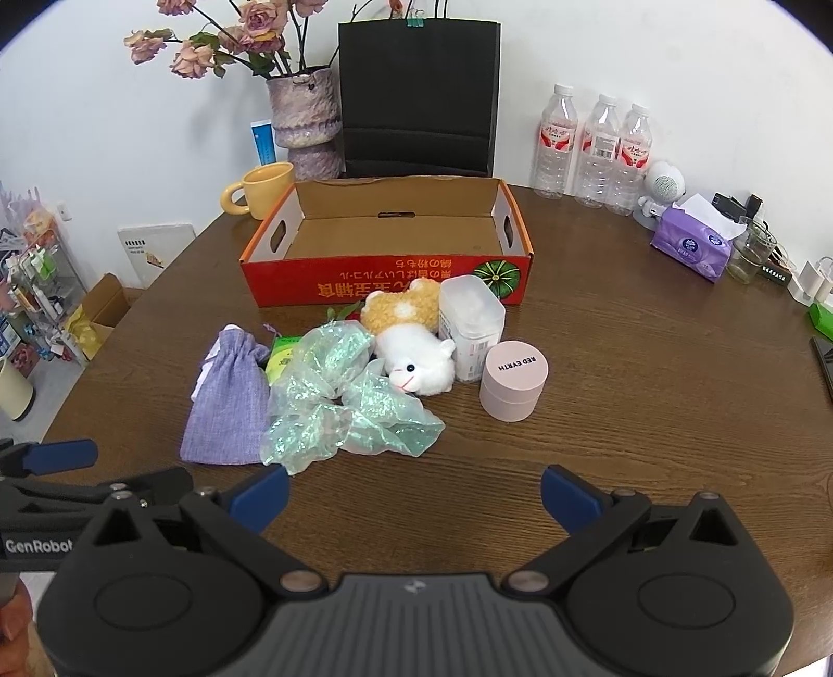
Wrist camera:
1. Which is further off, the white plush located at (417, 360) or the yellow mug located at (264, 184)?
yellow mug
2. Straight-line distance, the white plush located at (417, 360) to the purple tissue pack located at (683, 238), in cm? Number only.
51.0
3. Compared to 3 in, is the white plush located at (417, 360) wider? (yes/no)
no
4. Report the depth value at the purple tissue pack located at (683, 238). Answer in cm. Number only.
49.4
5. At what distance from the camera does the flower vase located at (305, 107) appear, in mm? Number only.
539
